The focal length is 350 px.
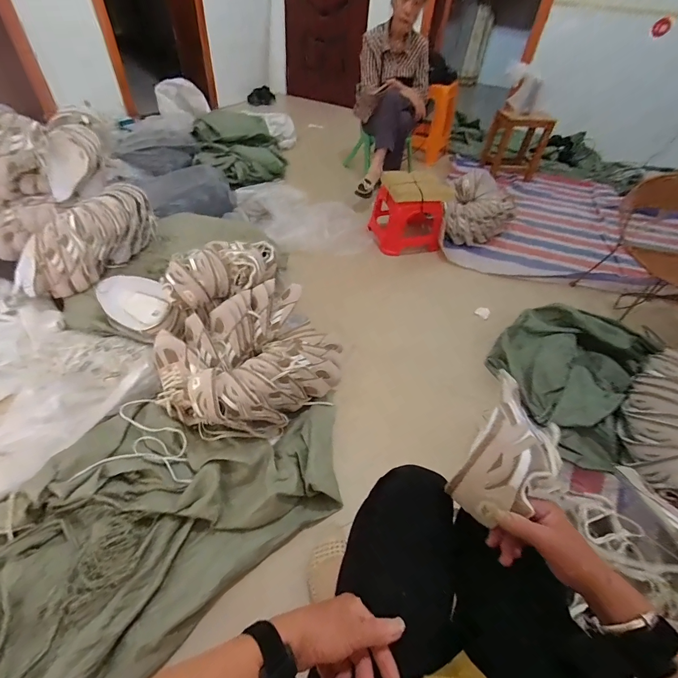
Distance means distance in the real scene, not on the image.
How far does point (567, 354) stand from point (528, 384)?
293 millimetres

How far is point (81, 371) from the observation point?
93.5 cm

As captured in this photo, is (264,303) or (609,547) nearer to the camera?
(609,547)

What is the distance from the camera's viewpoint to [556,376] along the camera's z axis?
1088 millimetres

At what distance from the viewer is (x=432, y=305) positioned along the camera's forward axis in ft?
5.37

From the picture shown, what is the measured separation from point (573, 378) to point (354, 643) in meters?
1.05

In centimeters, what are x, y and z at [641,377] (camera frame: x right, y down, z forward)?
(91.4, 11.7, 104.3)

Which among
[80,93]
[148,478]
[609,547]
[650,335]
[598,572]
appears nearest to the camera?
[598,572]

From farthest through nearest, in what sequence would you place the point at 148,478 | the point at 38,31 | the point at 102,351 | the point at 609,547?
the point at 38,31, the point at 102,351, the point at 148,478, the point at 609,547

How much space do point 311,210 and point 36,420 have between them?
4.224ft

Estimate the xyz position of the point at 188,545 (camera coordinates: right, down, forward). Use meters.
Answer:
(-0.329, 0.450, 0.753)

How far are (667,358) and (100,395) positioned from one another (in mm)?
1602

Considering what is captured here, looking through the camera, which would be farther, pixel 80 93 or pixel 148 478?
pixel 80 93

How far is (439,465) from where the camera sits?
1.06 metres

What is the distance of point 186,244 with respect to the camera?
4.113 ft

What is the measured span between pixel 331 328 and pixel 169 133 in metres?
1.37

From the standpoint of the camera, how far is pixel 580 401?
3.389 ft

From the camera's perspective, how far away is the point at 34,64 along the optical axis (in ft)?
5.86

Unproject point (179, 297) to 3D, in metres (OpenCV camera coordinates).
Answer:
(-0.445, -0.116, 0.964)

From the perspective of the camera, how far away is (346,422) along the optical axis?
1.16m

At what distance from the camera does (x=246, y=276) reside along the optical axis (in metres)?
1.07

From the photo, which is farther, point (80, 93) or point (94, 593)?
point (80, 93)

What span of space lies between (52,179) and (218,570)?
1302 mm
